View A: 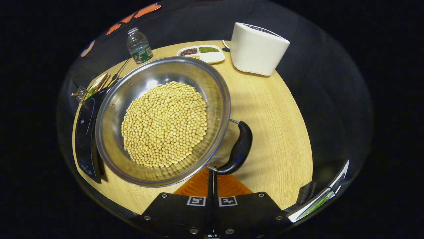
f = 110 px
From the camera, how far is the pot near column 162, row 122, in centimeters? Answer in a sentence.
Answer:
That's 18 cm.
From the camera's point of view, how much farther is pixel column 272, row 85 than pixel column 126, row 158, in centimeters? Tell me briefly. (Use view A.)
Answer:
11 cm more distance.
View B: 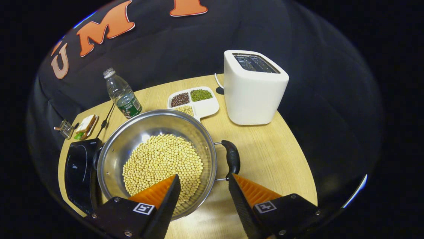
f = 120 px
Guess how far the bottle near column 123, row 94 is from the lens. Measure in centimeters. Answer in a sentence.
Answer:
It's about 23 cm away.
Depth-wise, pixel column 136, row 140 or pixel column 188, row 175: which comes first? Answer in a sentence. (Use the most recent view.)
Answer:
Pixel column 188, row 175 is closer.
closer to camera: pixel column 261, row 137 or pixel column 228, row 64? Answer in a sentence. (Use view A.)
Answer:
That's pixel column 261, row 137.
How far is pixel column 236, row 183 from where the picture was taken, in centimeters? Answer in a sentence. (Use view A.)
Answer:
The camera is 9 cm from pixel column 236, row 183.
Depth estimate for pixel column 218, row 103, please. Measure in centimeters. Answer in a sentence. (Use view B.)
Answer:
The depth is 37 cm.
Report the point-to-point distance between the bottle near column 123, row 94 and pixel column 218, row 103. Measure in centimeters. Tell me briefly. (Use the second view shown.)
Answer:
approx 27 cm
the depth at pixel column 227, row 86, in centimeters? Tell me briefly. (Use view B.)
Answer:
Depth: 34 cm.
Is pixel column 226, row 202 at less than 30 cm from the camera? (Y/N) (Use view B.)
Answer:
Y
